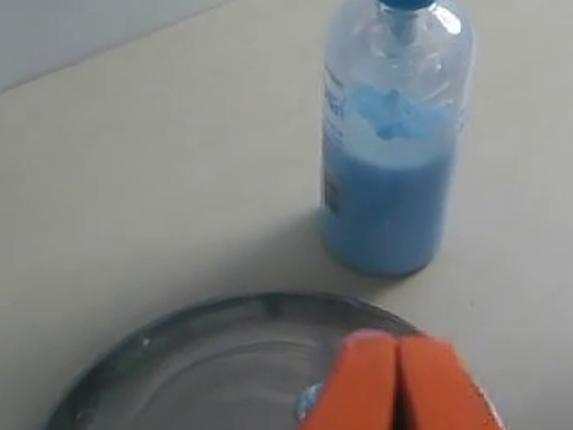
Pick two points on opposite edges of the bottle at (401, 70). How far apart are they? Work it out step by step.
Actual span ≈ 7.9 cm
Edges: (328, 60), (467, 80)
Span in the image = √((467 − 328)² + (80 − 60)²) = 140 px
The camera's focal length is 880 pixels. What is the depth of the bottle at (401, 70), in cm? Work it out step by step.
Distance = focal length × actual span ÷ span in the image = 880 × 7.9 ÷ 140 = 49.7 cm
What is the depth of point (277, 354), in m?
0.530
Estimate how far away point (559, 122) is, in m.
0.701
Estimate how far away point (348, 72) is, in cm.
47.7
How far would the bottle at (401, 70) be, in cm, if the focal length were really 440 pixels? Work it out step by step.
Distance = focal length × actual span ÷ span in the image = 440 × 7.9 ÷ 140 = 24.8 cm
